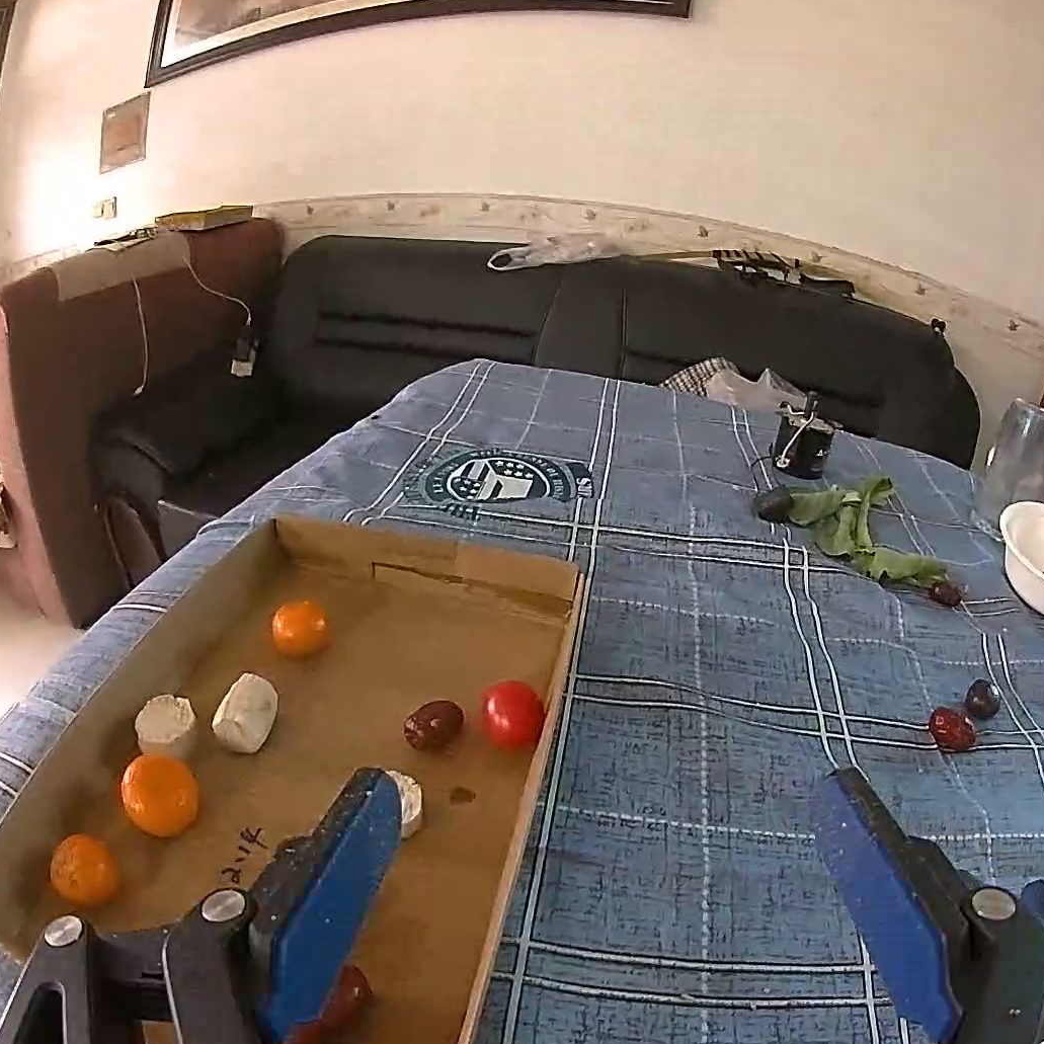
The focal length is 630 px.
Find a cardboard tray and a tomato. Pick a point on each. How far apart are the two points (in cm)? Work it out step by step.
Cardboard tray: at (428, 616), depth ≈ 34.5 cm
Tomato: at (512, 712), depth ≈ 27.1 cm
Gap across the image ≈ 7.3 cm
Depth gap = 34.5 − 27.1 = 7.4 cm
Straight-line distance = √(gap across the image² + depth gap²) = √(7.3² + 7.4²) = 10.4 cm
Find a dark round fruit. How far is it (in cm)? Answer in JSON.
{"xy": [979, 699], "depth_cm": 34.2}
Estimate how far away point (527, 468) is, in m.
0.520
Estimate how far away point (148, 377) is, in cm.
114.1
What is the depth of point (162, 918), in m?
0.173
